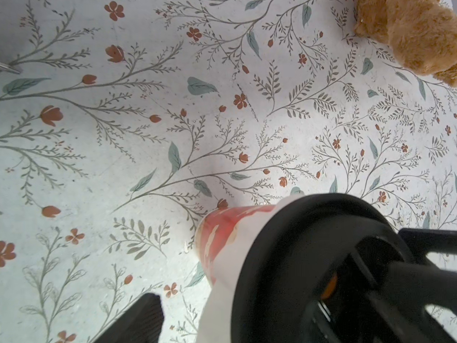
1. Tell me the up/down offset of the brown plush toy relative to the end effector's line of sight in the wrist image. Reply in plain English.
Shift 10.2 cm up to line up.
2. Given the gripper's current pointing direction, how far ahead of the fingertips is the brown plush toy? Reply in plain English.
26.1 cm or so.
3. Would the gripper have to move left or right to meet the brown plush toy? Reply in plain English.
Right!
